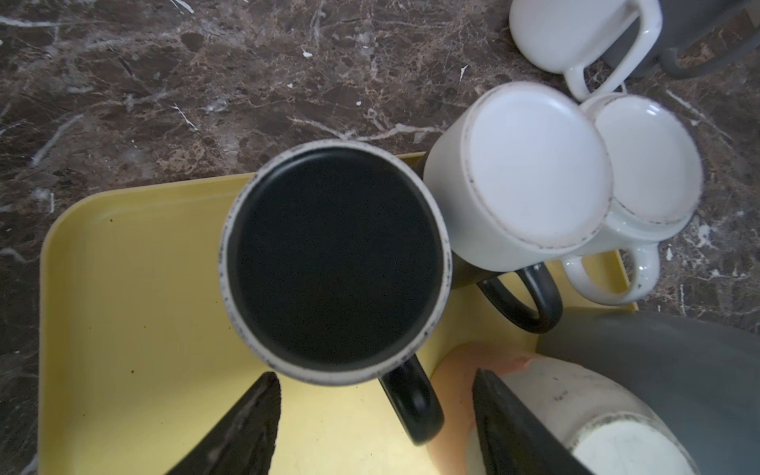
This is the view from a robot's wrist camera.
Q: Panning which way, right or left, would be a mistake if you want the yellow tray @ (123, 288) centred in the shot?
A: right
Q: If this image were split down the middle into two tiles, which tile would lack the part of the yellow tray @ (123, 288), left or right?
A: right
